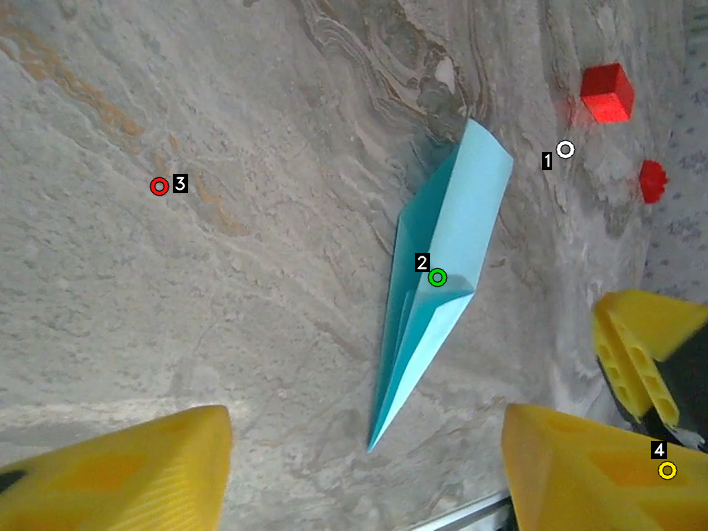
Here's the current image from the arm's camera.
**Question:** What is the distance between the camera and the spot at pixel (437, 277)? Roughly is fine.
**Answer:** About 10 inches.

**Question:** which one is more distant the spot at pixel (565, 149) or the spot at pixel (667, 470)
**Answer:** The spot at pixel (565, 149).

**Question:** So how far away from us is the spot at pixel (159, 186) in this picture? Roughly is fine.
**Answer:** About 6 inches.

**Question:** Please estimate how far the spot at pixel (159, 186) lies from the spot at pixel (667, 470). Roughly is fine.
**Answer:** About 6 inches.

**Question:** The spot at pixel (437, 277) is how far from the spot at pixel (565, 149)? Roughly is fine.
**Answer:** About 9 inches.

